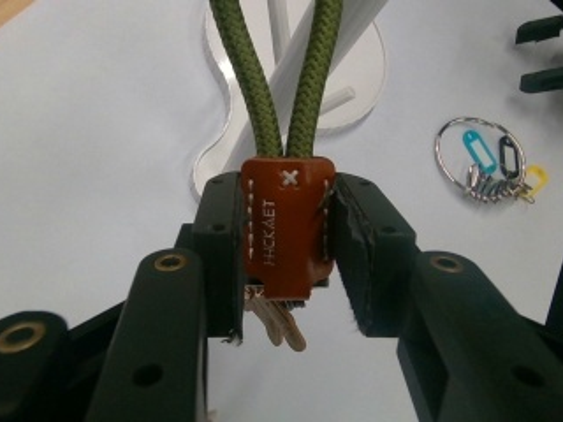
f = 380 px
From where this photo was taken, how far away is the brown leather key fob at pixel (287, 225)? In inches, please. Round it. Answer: 4 in
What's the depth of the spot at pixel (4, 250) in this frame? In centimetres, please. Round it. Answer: 23 cm
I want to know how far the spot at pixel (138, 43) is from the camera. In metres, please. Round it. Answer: 0.29 m
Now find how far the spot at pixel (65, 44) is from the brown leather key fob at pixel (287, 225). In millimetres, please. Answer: 267 mm
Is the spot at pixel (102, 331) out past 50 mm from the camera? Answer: Yep
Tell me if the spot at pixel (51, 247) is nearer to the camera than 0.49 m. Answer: Yep
